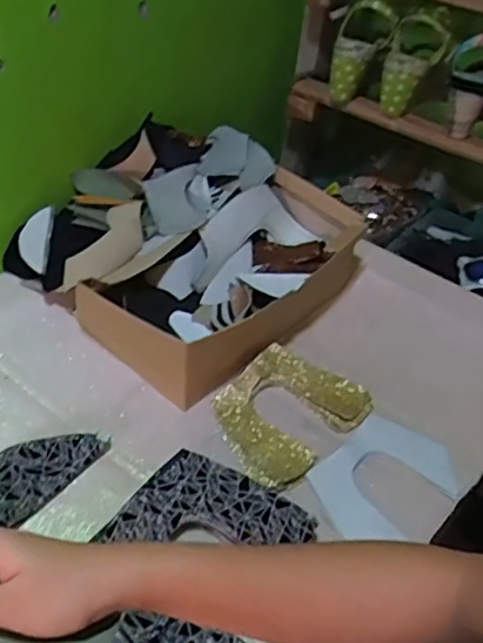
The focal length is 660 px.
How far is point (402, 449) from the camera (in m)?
0.666
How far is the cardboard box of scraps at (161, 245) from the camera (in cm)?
85.0
